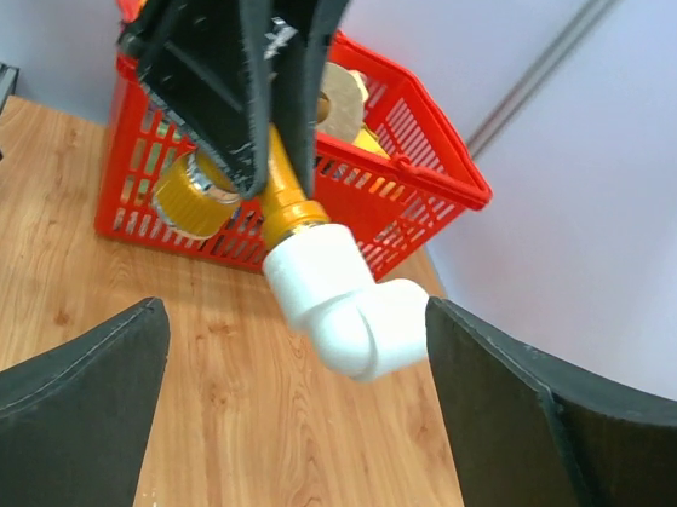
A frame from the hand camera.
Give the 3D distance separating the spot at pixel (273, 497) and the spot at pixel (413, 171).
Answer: about 35.4 cm
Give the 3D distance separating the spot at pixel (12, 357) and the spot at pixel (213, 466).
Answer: about 20.3 cm
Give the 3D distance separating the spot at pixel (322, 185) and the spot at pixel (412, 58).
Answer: about 37.0 cm
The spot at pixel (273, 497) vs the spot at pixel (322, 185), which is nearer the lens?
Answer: the spot at pixel (273, 497)
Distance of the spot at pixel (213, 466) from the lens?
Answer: about 46.9 cm
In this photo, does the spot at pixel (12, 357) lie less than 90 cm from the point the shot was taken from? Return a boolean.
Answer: true
